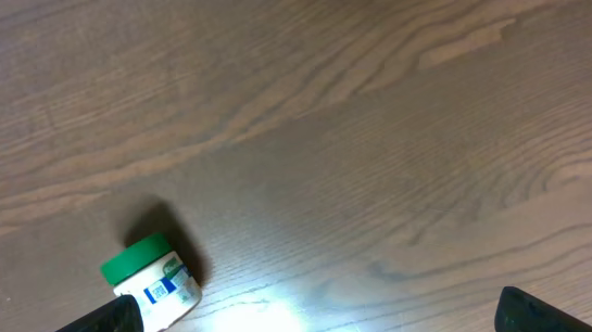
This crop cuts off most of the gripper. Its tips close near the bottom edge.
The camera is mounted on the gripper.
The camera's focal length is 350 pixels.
Prompt: Distance from the jaw tips to the jar along the approach axis (cm)?
Response: 18.9 centimetres.

Prompt: The gripper must shift which way to line up with the jar, left or right?
Response: Left.

Prompt: In image terms, is the green lid left of the end effector?
Response: Yes.

Prompt: Question for the scene: gripper goes 12 centimetres ahead in its facing direction — is the green lid still beyond it?
Response: Yes.

